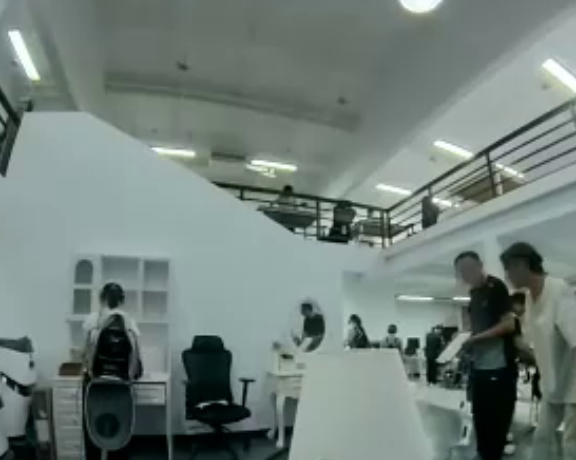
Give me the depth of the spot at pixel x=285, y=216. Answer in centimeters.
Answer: I'd estimate 581.1 cm.
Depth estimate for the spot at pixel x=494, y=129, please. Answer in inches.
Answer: Around 245.0 in.
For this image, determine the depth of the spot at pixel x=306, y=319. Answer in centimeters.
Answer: Looks like 363.6 cm.
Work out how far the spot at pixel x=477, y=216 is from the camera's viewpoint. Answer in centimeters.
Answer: It's about 386.0 cm away.
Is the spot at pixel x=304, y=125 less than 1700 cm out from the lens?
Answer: yes
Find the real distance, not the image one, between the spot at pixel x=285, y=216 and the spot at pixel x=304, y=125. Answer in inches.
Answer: Roughly 109.4 in.
